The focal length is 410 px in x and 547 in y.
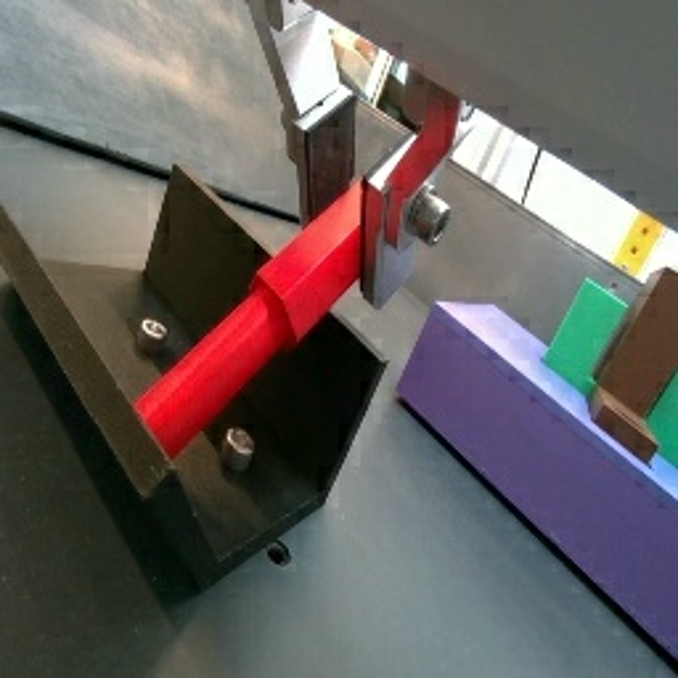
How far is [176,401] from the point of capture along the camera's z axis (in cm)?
10.9

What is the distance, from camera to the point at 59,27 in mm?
288

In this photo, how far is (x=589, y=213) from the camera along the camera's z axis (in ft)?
2.018

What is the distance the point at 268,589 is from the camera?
0.374 feet

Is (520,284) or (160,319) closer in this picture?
(160,319)

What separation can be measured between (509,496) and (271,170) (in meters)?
0.369

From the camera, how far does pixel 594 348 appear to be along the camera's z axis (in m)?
0.291

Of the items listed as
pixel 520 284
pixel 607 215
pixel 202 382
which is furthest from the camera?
pixel 607 215

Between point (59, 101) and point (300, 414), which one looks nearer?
point (300, 414)

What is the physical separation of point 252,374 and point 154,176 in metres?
0.281

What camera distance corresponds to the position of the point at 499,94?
6.8 cm

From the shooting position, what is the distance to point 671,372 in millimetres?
260

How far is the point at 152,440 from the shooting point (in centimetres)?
7.3

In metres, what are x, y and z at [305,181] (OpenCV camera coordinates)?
(-0.009, -0.039, 0.137)

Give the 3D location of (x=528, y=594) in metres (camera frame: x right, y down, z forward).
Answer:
(0.086, 0.085, 0.180)

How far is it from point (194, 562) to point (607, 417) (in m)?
0.227

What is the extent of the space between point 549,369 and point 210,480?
10.47 inches
